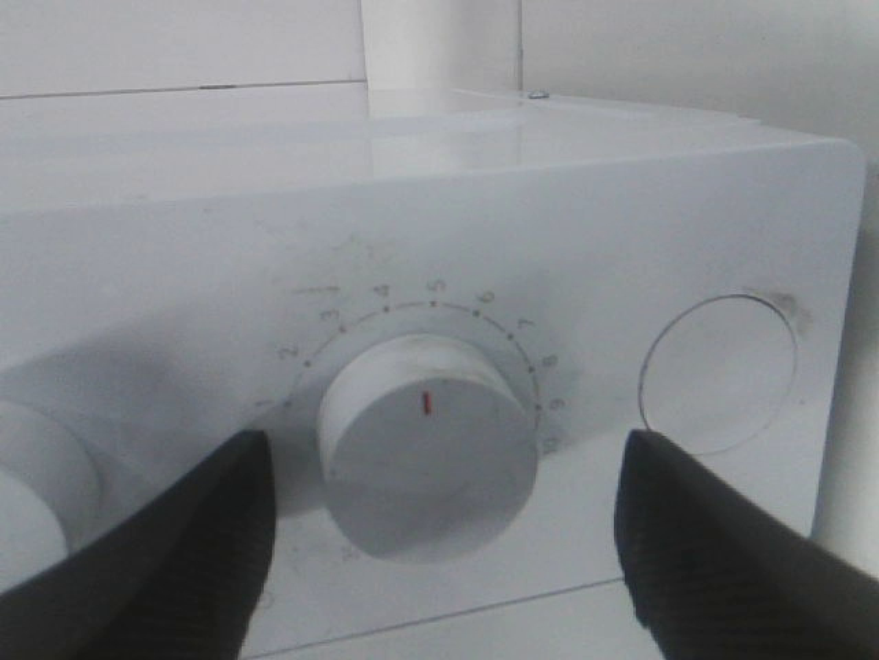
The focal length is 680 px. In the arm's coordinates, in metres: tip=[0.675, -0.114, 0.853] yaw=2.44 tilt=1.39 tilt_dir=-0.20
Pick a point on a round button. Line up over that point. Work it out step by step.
Round button: at (721, 370)
Going straight down, the gripper lands at: (449, 480)
Gap right in the image ≈ -0.013 m (measured parallel to the ground, though from here the point appears right of the landing spot)
Gap up in the image ≈ -0.002 m
Image right, in the arm's axes = (cos(yaw), sin(yaw)) = (cos(2.44), sin(2.44)) = (-0.764, 0.645)
Image up, in the arm's axes = (-sin(yaw), cos(yaw)) = (-0.645, -0.764)
Move = gap right × image right + gap up × image up = -0.013 × (-0.764, 0.645) + (-0.002) × (-0.645, -0.764) = (0.011, -0.007) m
Goal = tip + move = (0.675, -0.114) + (0.011, -0.007) = (0.686, -0.121) m
Length of the move = √(0.011² + (-0.007)²) = 0.013 m
Lined up already (within 0.02 m)? 0.013 < 0.02, so yes
